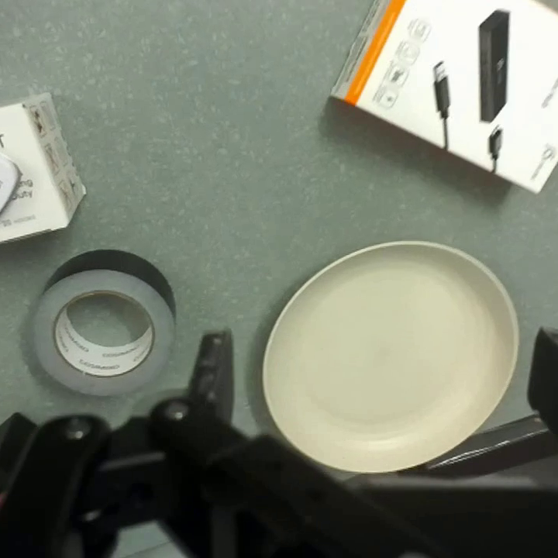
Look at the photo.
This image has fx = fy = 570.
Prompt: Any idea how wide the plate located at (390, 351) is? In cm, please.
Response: 25.5 centimeters or so.

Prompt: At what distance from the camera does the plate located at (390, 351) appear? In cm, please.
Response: The plate located at (390, 351) sits about 57.8 centimeters away.

